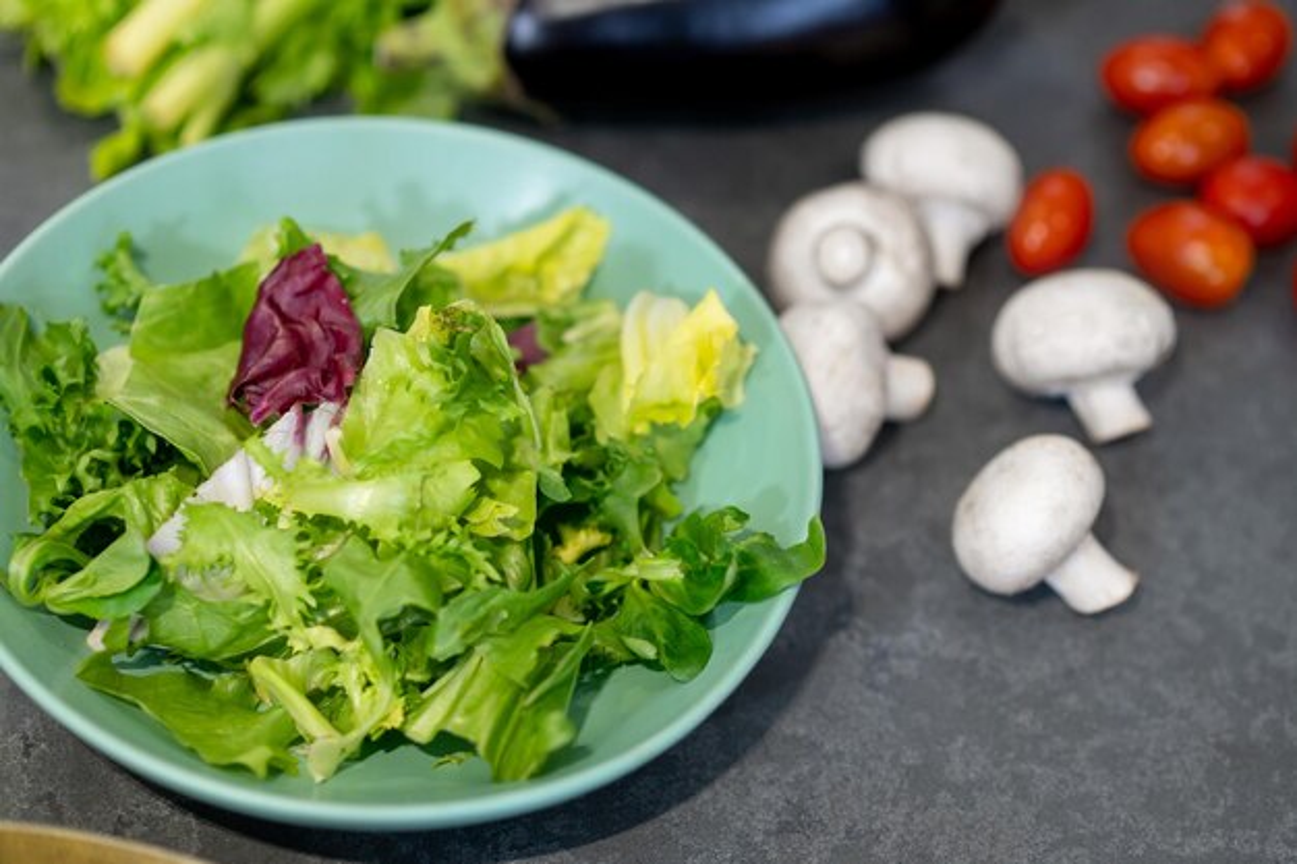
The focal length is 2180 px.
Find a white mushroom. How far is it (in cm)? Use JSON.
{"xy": [1041, 525], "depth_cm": 54.2}
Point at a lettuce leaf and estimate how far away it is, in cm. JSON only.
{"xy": [429, 438], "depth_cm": 47.6}
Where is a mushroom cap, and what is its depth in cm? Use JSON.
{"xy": [1080, 330], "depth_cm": 58.2}
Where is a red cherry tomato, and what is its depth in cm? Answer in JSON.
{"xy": [1192, 253], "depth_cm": 62.1}
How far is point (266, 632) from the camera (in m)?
0.476
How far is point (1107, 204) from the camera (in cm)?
67.3
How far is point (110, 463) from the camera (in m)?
0.497
